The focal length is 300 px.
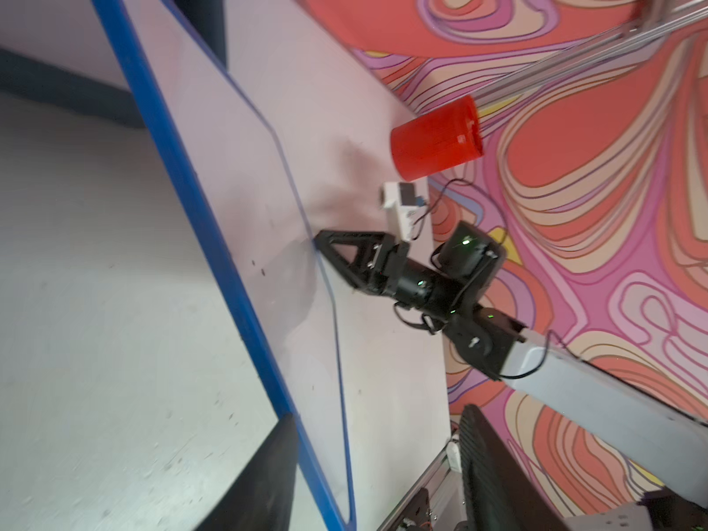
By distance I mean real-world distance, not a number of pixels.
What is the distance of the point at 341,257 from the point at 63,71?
10.83 inches

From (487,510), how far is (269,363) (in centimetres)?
7.6

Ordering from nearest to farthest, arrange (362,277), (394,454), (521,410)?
(362,277)
(394,454)
(521,410)

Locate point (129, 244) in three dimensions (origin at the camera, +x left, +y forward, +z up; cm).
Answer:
(17.0, 23.3, 1.6)

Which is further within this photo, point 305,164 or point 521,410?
point 521,410

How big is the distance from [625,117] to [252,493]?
764mm

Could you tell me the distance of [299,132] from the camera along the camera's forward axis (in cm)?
38.6

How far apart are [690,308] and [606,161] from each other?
275 millimetres

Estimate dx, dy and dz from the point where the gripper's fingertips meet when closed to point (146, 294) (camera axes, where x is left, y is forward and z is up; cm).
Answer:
(16.5, 14.3, 2.8)

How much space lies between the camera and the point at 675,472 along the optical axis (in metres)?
0.257

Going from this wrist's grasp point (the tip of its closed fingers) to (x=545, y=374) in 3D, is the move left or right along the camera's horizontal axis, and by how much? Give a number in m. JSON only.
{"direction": "right", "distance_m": 0.205}

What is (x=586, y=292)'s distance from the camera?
1.829 ft

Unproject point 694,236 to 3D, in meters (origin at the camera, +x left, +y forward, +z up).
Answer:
(-0.568, 0.468, 0.046)

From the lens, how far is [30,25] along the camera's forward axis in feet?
0.666

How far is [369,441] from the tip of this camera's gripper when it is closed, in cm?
38.5

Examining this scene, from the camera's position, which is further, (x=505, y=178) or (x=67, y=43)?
(x=505, y=178)

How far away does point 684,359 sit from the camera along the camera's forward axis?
47.1 centimetres

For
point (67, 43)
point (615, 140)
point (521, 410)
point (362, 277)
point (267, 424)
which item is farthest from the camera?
point (521, 410)

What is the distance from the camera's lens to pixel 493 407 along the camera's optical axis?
650mm

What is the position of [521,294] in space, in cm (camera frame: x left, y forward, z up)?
(-36.4, 62.7, -5.7)

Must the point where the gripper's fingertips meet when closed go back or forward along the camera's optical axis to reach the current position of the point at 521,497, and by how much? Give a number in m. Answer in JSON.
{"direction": "back", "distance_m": 0.034}

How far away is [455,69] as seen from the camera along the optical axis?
0.610 metres

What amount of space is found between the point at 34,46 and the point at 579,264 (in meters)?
0.761

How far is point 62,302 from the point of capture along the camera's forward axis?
20.2 centimetres

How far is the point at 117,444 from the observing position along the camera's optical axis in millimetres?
217

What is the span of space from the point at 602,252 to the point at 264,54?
25.36 inches

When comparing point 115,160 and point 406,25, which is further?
point 406,25
